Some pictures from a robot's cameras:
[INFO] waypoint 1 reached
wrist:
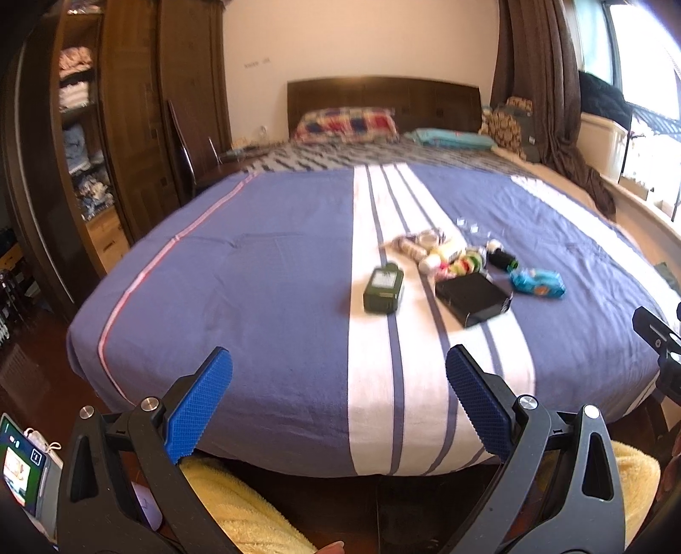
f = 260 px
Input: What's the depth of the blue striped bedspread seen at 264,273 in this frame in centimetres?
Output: 38.5
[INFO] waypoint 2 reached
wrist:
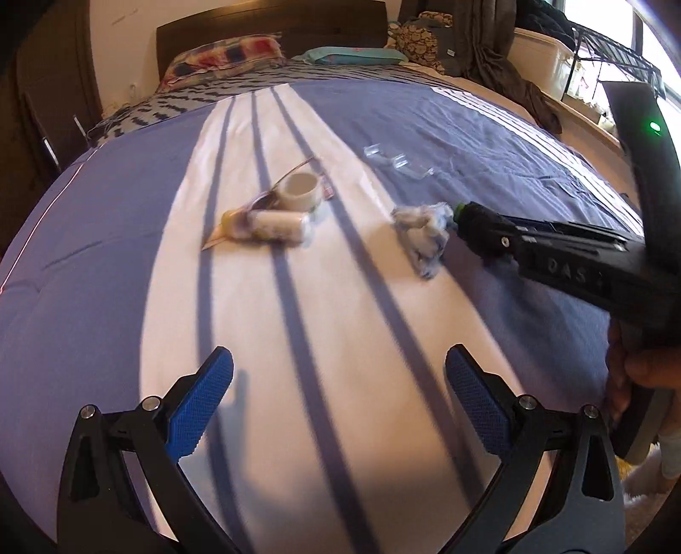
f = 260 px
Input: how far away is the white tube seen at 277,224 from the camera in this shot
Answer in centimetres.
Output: 16.8
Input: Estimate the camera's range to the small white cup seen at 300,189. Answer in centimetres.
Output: 18.0
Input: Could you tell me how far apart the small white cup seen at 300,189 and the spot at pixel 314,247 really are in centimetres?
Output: 4.4
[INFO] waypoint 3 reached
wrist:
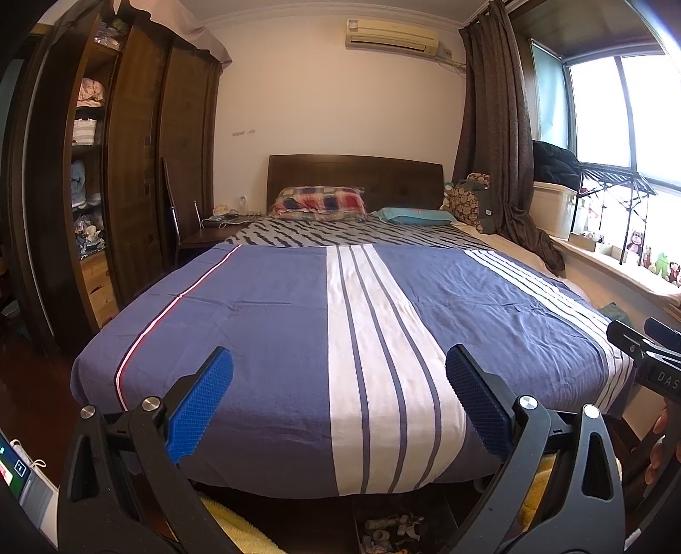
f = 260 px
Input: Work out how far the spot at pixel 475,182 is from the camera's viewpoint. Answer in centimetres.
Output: 174.5
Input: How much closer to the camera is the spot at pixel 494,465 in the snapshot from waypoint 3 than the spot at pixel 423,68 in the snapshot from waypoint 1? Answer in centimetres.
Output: 110.0
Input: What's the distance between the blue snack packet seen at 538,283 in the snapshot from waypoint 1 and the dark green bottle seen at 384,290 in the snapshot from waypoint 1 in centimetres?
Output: 22.5
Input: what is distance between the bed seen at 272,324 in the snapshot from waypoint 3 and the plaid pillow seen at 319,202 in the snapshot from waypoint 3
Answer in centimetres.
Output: 135.8
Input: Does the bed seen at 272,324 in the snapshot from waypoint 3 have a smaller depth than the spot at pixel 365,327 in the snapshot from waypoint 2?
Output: no
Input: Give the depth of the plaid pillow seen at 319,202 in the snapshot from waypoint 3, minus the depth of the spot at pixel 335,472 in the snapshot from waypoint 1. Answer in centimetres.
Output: 147.9
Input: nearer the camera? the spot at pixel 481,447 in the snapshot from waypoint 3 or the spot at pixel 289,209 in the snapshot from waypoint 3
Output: spot at pixel 481,447 in the snapshot from waypoint 3
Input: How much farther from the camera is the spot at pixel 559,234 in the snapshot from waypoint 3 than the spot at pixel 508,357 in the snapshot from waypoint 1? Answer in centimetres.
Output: 90.1
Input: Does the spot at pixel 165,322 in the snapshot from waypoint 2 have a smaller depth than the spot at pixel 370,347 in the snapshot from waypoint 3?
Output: yes
